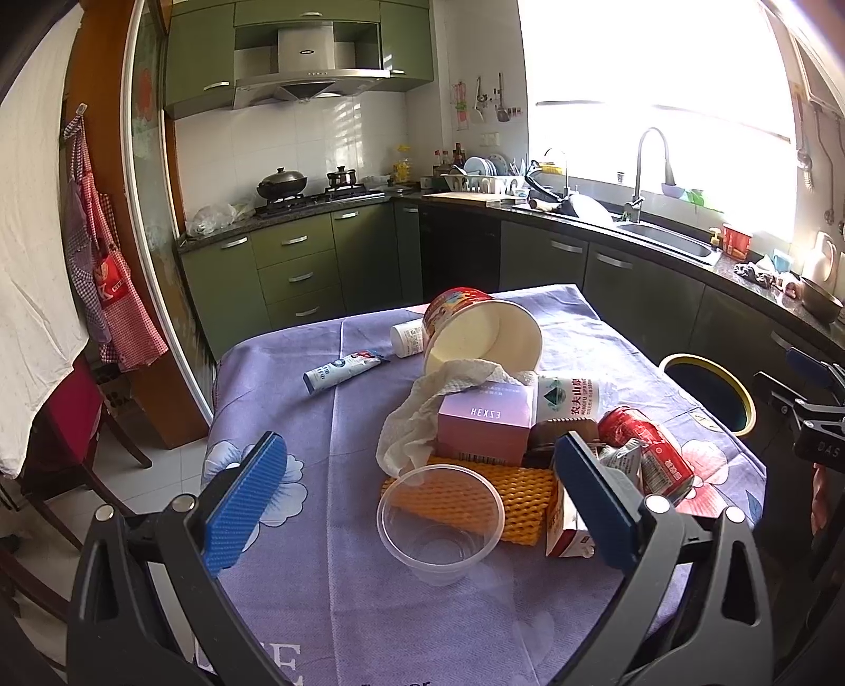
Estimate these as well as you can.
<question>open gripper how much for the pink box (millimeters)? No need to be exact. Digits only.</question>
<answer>76</answer>
